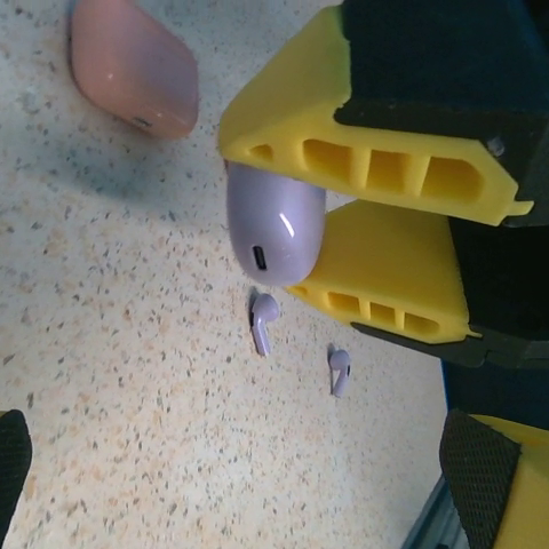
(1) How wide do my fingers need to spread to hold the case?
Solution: 24mm
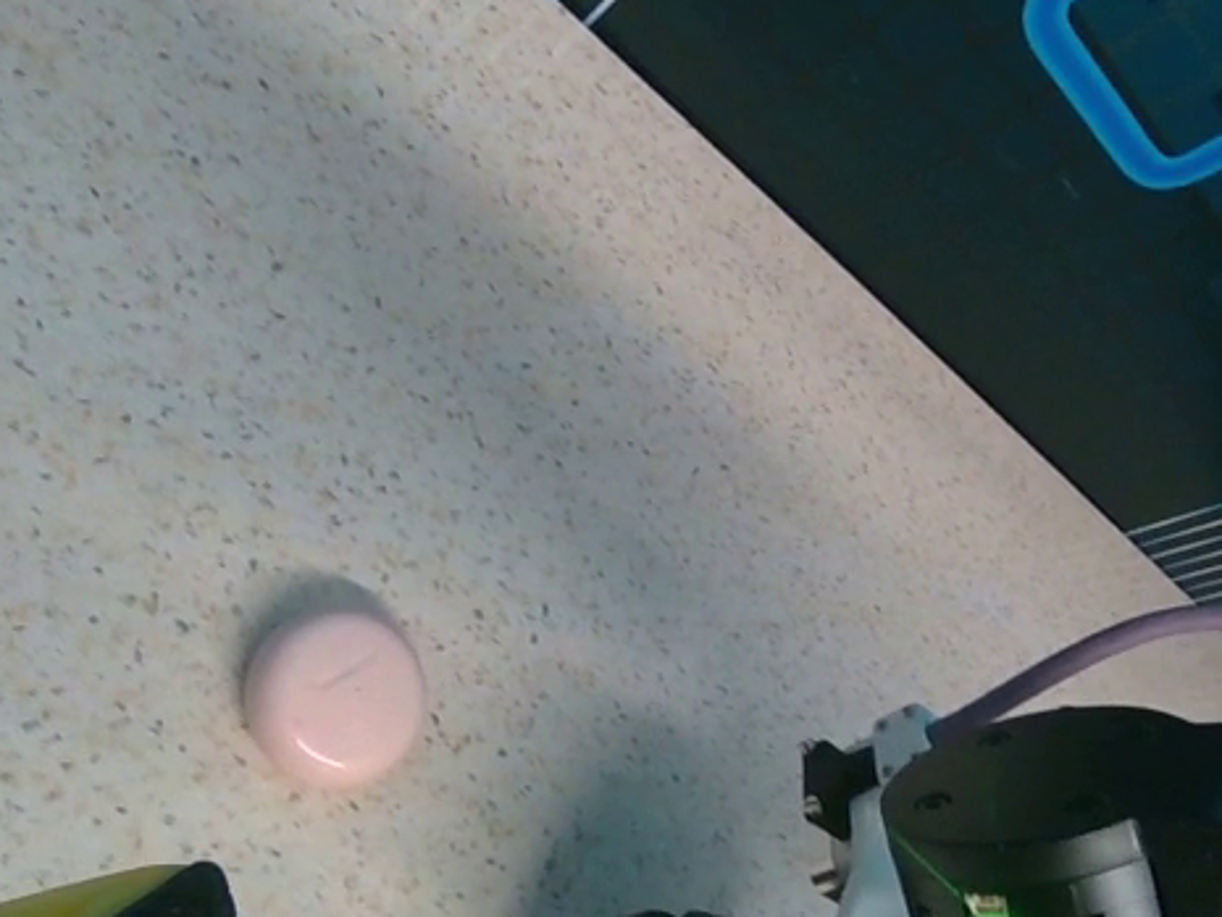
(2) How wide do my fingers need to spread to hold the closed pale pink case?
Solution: 48mm
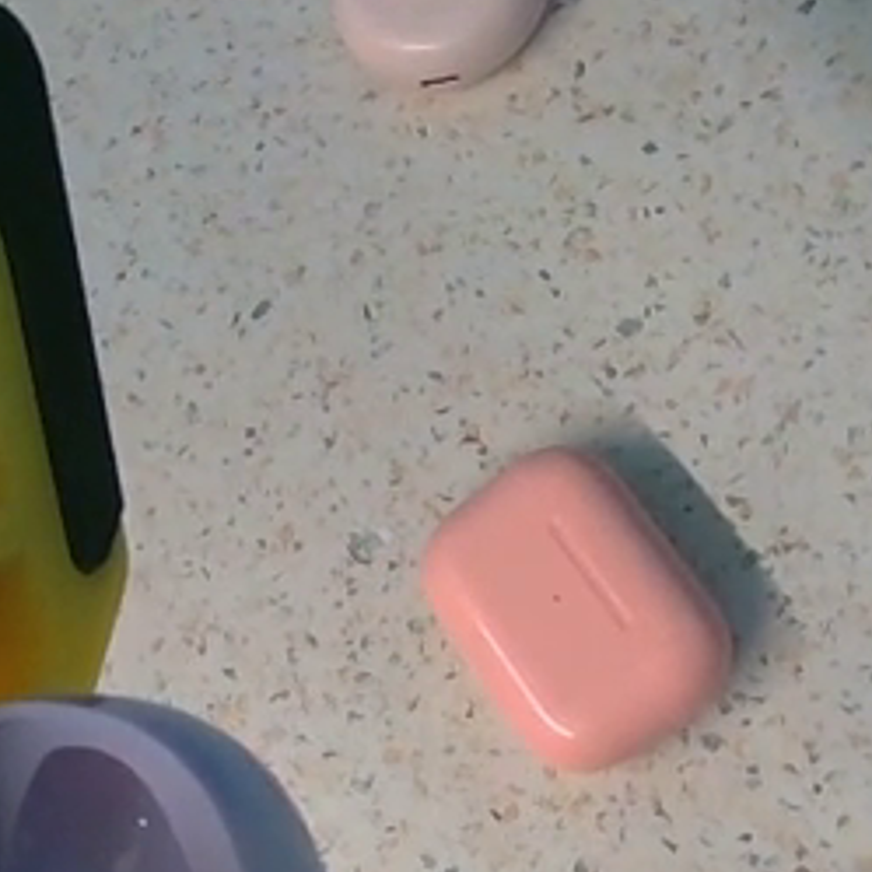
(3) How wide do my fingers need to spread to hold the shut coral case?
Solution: 44mm
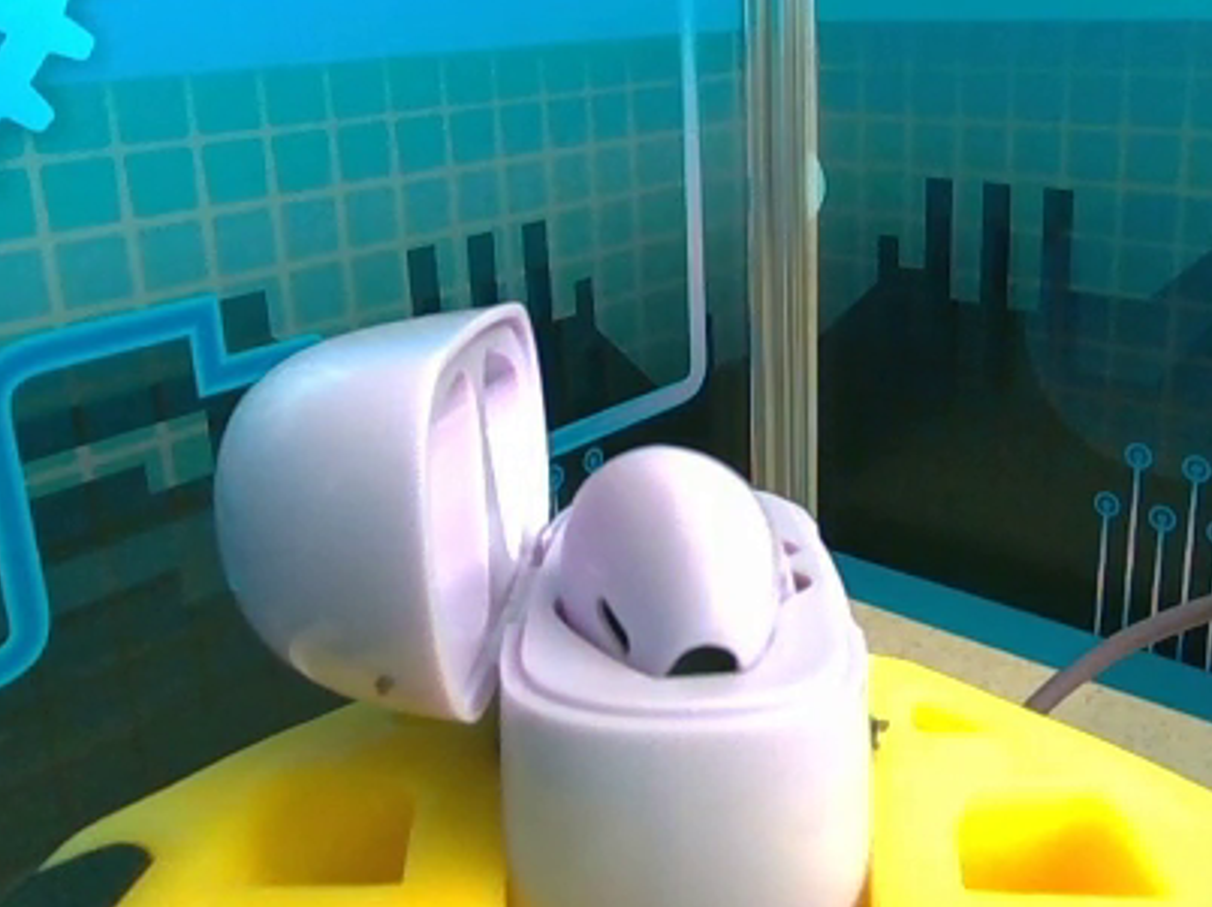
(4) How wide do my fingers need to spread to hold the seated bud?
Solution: 13mm
